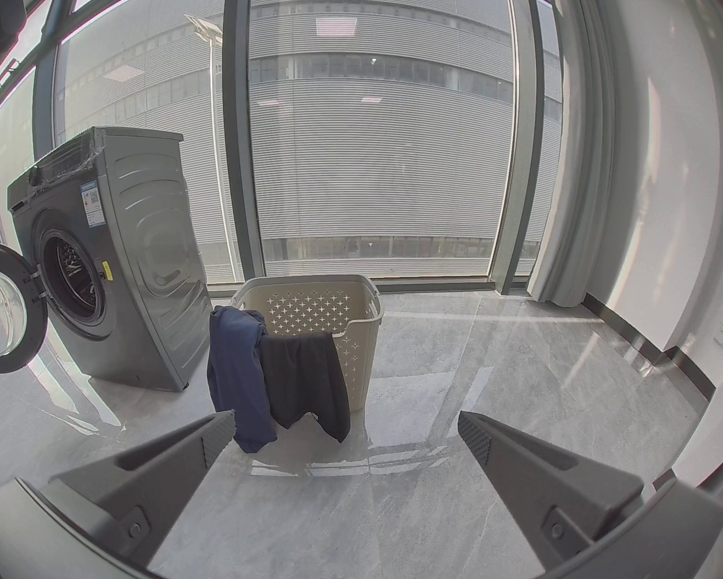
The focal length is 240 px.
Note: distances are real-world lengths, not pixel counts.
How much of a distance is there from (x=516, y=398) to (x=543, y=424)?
133 millimetres

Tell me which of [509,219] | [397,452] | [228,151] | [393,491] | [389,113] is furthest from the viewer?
[509,219]

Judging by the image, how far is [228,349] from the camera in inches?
17.79

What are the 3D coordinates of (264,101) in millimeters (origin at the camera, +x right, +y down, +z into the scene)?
(-446, -909, 904)

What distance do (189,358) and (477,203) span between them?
1.620 meters

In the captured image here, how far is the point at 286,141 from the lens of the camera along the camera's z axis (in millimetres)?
1016

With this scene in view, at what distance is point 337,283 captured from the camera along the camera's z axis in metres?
0.729

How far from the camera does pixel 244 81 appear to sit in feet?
2.625

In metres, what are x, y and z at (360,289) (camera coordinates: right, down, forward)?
(-0.002, 0.001, 0.727)

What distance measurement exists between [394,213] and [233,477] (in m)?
1.315

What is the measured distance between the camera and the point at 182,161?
3.086 ft

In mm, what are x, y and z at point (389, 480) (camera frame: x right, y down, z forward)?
(79, 477, 497)

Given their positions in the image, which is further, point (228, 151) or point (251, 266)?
point (251, 266)

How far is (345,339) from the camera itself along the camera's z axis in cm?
52.7

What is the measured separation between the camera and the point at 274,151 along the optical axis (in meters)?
1.028

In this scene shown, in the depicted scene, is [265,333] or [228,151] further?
[228,151]

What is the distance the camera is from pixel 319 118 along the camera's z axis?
989 millimetres

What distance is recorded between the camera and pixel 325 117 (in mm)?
989

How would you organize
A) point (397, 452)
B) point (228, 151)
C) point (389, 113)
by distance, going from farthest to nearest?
point (389, 113) → point (228, 151) → point (397, 452)

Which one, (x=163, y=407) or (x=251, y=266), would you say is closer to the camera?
(x=163, y=407)

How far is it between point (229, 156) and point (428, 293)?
1.262 m

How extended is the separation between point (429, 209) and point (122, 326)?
1453 mm

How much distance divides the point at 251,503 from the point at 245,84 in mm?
1546
